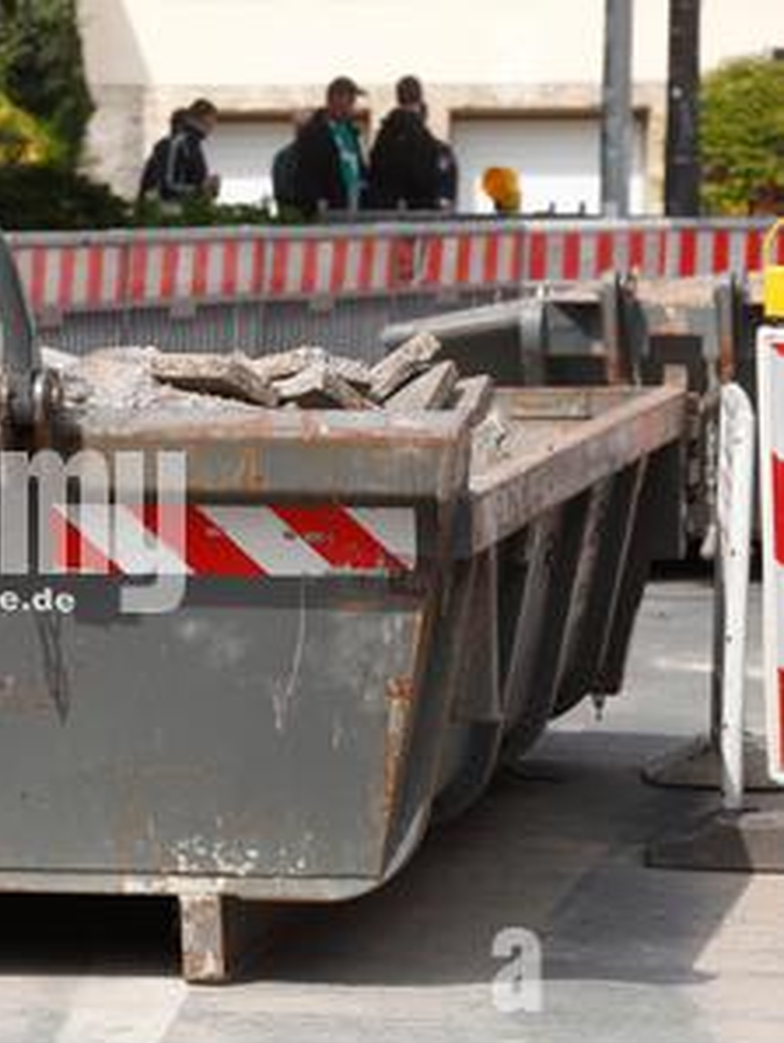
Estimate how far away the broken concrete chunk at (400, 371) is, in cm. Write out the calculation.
Opposite edges: (367, 395), (438, 338)
True span: about 22.0 cm
Apparent span = sqrt((438 - 367)^2 + (395 - 338)^2) = 91 px
Focal length: about 4480 px
Distance = focal length * true span / apparent span = 4480 * 22.0 / 91 = 1083.1 cm
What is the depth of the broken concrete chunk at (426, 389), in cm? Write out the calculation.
Opposite edges: (389, 411), (455, 364)
True span: about 18.9 cm
Apparent span = sqrt((455 - 389)^2 + (411 - 364)^2) = 81 px
Distance = focal length * true span / apparent span = 4480 * 18.9 / 81 = 1045.3 cm
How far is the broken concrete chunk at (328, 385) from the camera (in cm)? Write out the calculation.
Opposite edges: (275, 392), (366, 397)
True span: about 20.2 cm
Apparent span = sqrt((366 - 275)^2 + (397 - 392)^2) = 91 px
Distance = focal length * true span / apparent span = 4480 * 20.2 / 91 = 994.5 cm
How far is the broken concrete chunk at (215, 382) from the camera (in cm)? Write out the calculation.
Opposite edges: (151, 368), (278, 396)
True span: about 28.6 cm
Apparent span = sqrt((278 - 151)^2 + (396 - 368)^2) = 130 px
Distance = focal length * true span / apparent span = 4480 * 28.6 / 130 = 985.6 cm
